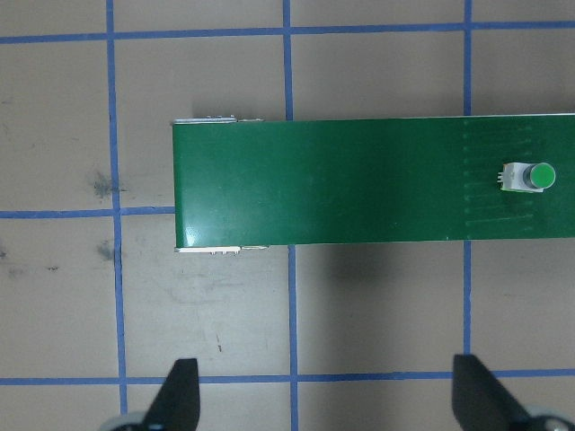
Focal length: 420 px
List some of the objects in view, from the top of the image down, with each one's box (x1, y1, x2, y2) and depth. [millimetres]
green rectangular board: [172, 114, 575, 249]; 504 mm
green push button: [530, 163, 556, 189]; 460 mm

